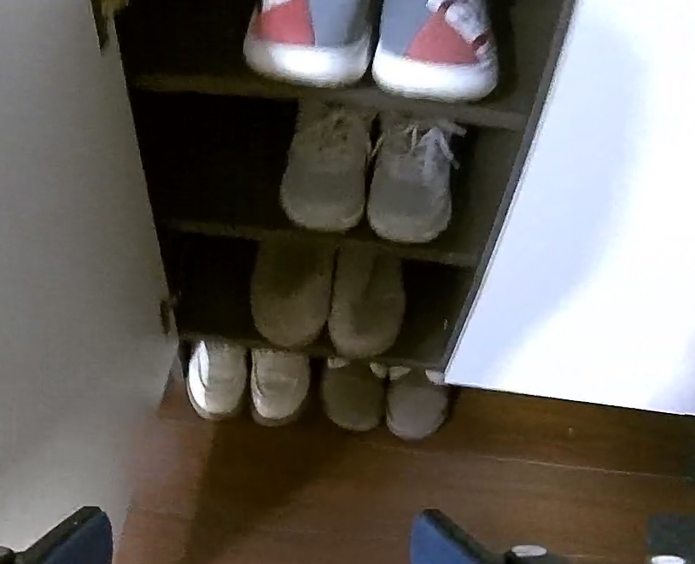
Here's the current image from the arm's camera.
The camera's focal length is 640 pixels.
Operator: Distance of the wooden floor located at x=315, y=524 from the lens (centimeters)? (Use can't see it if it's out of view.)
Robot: The image puts the wooden floor located at x=315, y=524 at a depth of 83.7 cm.
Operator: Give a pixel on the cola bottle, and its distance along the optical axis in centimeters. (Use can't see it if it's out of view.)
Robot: can't see it
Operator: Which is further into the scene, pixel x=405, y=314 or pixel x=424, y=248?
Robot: Comparing pixel x=405, y=314 with pixel x=424, y=248, the object at greater depth is pixel x=405, y=314.
